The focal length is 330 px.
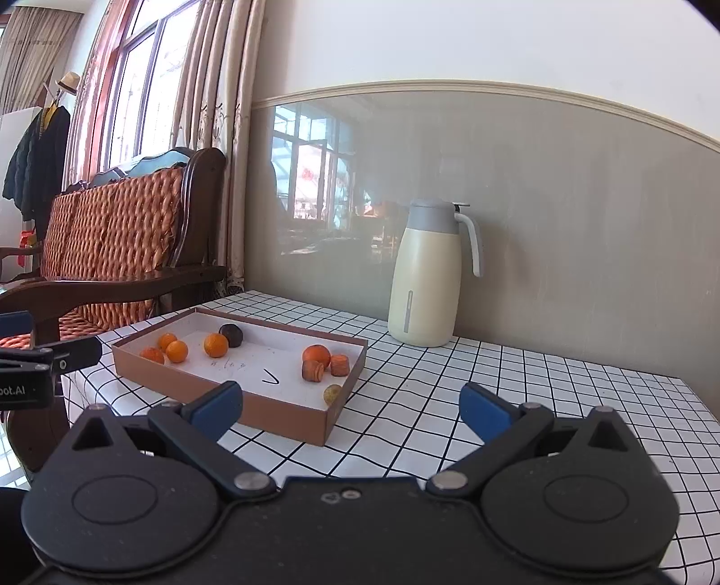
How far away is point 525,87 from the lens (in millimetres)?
546

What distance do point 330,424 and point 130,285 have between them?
22.29 inches

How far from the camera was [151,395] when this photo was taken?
1.235 feet

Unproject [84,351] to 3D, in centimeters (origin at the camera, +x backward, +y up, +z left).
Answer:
(-15.6, -2.7, 16.3)

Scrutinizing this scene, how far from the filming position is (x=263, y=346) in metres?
0.56

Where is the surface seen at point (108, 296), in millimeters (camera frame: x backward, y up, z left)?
(-576, 20, 512)

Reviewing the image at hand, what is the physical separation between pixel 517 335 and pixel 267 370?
521 mm

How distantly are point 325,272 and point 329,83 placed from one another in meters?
0.52

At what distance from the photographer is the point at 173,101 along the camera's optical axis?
2.938 feet

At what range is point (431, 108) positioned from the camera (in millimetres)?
654

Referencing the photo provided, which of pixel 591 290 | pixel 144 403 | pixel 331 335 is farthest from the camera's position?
pixel 591 290

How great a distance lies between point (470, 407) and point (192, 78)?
1.20 m

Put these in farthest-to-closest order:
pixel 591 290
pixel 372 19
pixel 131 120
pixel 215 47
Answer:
1. pixel 131 120
2. pixel 215 47
3. pixel 372 19
4. pixel 591 290

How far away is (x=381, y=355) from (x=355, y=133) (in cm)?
53.3

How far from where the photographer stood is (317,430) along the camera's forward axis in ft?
1.08

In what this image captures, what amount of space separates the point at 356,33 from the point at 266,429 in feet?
3.11

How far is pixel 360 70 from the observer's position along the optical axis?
71.6cm

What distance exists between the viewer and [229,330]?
0.54m

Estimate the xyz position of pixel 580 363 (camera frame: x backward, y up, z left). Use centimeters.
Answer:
(-57.3, -11.7, -47.3)

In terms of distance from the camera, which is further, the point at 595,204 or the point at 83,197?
the point at 83,197

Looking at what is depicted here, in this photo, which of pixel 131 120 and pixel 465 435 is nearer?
pixel 465 435

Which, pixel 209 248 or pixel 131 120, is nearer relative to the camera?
pixel 209 248

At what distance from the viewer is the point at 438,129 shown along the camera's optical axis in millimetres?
658
